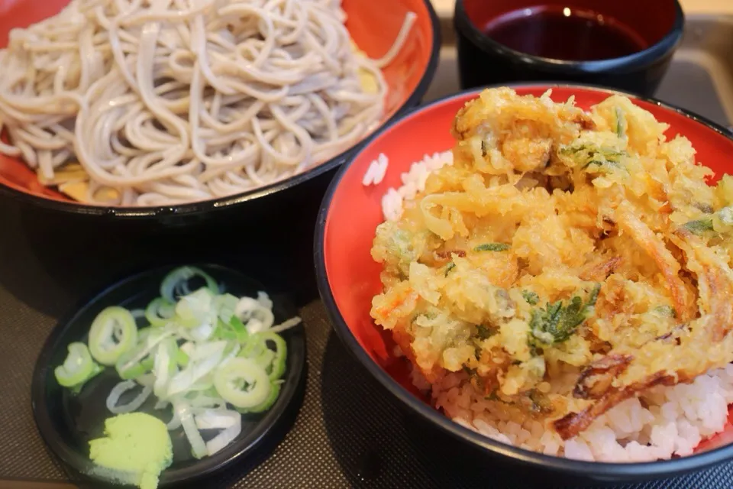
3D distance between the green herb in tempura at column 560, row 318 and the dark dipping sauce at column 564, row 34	187 millimetres
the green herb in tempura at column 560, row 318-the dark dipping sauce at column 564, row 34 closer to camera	the green herb in tempura
